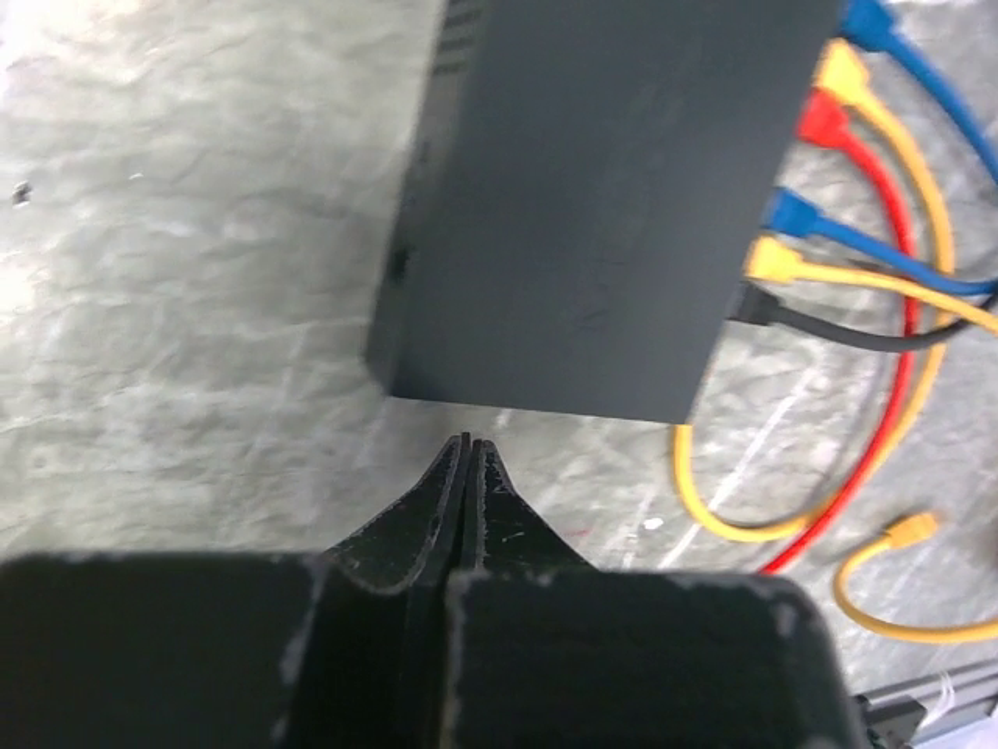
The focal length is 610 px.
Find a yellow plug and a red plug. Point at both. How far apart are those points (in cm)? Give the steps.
Yellow plug: pixel (844, 77), depth ≈ 18.2 cm
Red plug: pixel (822, 125), depth ≈ 18.5 cm
Gap across the image ≈ 1.4 cm
Depth gap = 18.5 − 18.2 = 0.3 cm
Distance = √(gap across the image² + depth gap²) = √(1.4² + 0.3²) = 1.4 cm
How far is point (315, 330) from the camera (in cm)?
15.3
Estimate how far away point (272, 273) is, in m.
0.143
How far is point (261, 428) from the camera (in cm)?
15.6
